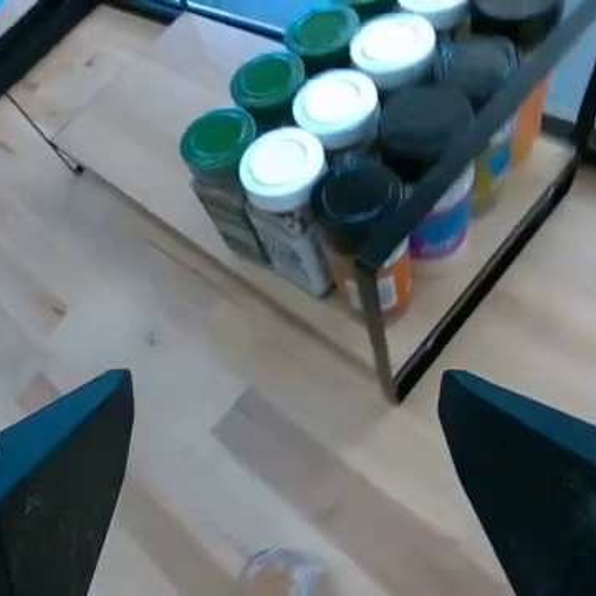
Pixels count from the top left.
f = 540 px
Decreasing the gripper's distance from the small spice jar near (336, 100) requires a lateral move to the right.
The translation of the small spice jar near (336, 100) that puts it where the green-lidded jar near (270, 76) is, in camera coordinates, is 3.3 centimetres left, 2.3 centimetres up and 2.6 centimetres forward.
